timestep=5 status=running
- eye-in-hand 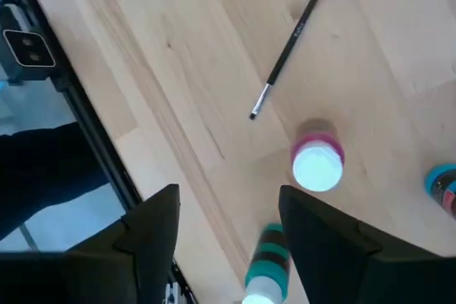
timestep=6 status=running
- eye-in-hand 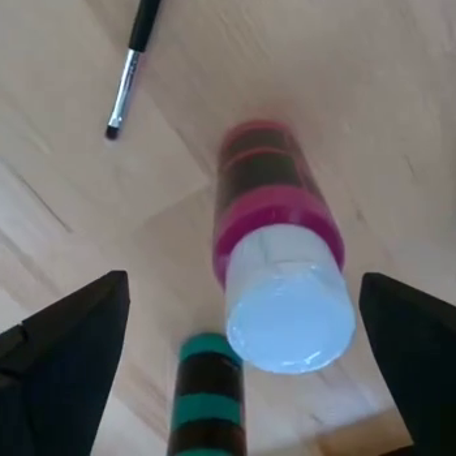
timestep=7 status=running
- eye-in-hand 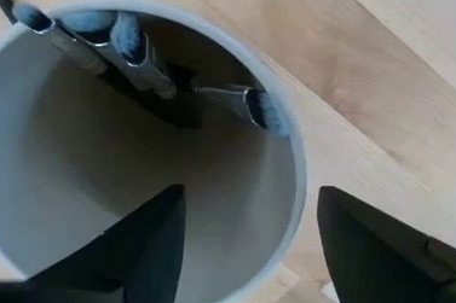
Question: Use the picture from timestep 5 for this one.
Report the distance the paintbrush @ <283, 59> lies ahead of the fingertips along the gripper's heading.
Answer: about 15.5 cm

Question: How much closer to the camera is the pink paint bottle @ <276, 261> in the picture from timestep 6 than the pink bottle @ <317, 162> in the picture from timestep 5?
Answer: 6.9 cm

